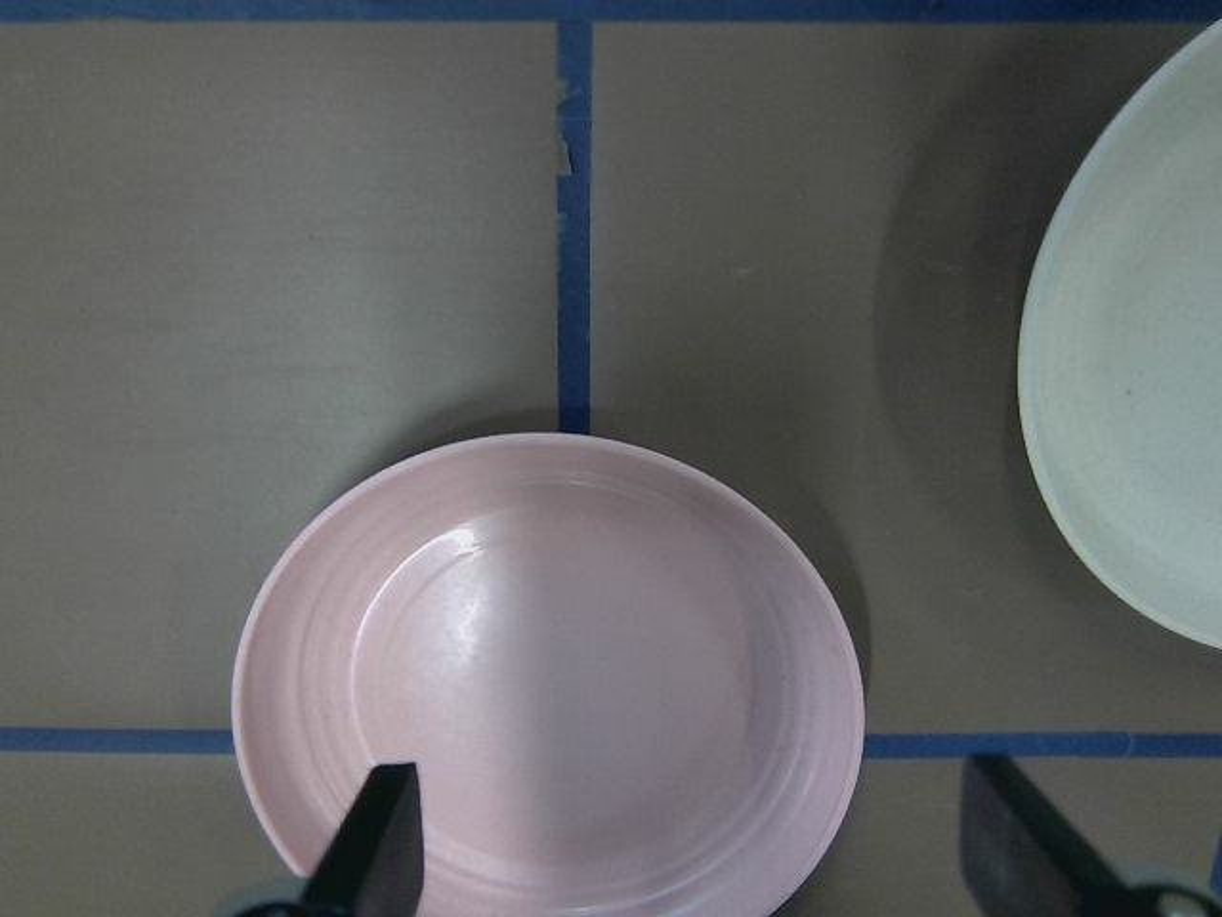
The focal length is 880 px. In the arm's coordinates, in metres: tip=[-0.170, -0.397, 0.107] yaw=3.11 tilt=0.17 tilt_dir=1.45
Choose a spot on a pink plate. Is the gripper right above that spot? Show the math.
Pink plate: pixel (554, 619)
Where the gripper would land: (660, 536)
Error right in the image ~ -0.034 m
Error up in the image ~ -0.028 m
Image right, in the arm's axes = (cos(yaw), sin(yaw)) = (cos(3.11), sin(3.11)) = (-1.000, 0.032)
Image up, in the arm's axes = (-sin(yaw), cos(yaw)) = (-0.032, -1.000)
Move = error right * image right + error up * image up = -0.034 * (-1.000, 0.032) + (-0.028) * (-0.032, -1.000) = (0.035, 0.027) m
New position = tip + move = (-0.170, -0.397) + (0.035, 0.027) = (-0.135, -0.370) m
Distance to move = sqrt(0.035**2 + 0.027**2) = 0.044 m
Lined up (within 0.02 m)? 0.044 >= 0.02, so no
